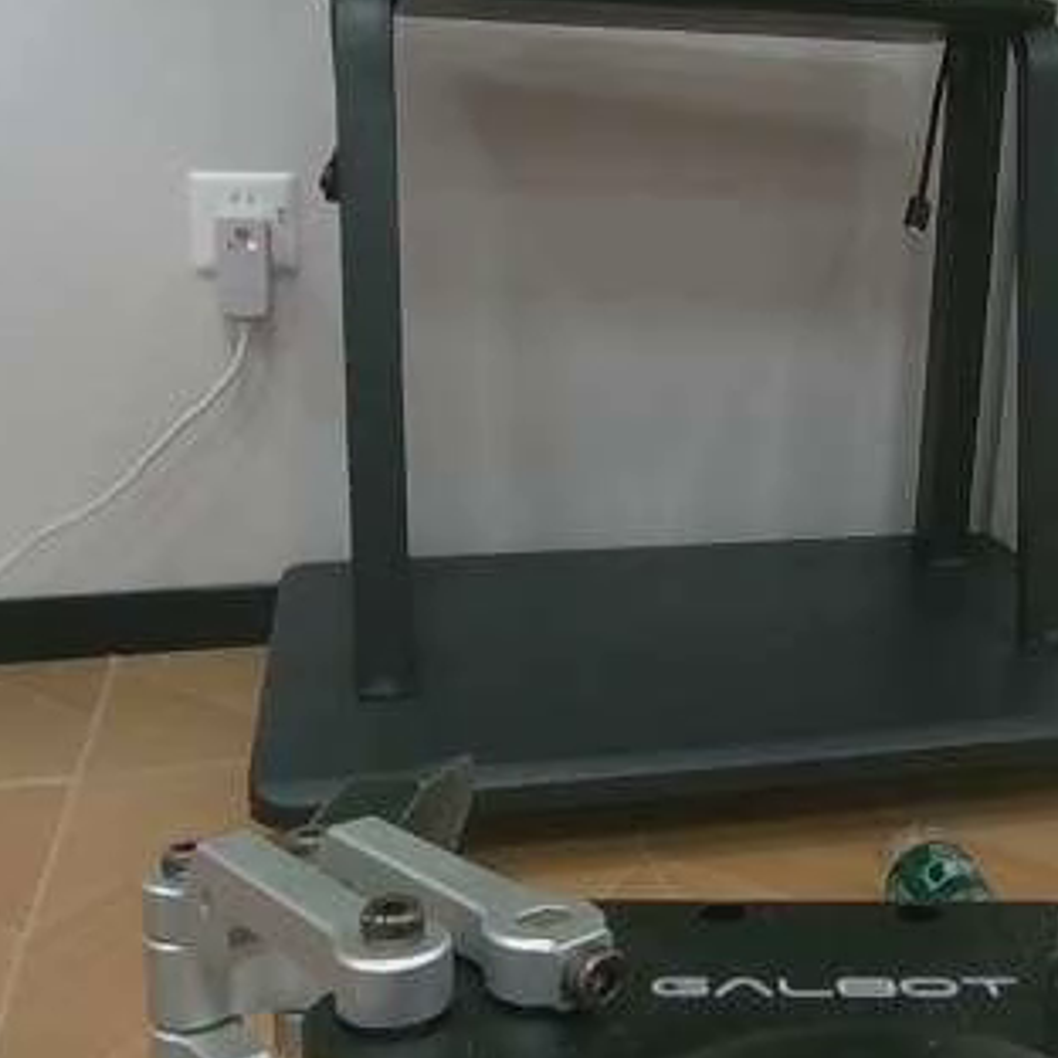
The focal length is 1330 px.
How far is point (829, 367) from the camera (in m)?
1.33
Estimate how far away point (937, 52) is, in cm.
127.6
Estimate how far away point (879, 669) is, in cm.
103.3
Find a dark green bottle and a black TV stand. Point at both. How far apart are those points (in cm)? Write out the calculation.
Dark green bottle: at (934, 873), depth ≈ 80.5 cm
Black TV stand: at (707, 662), depth ≈ 103.5 cm
Gap across the image ≈ 17.1 cm
Depth gap = 103.5 − 80.5 = 23.0 cm
Straight-line distance = √(gap across the image² + depth gap²) = √(17.1² + 23.0²) = 28.7 cm
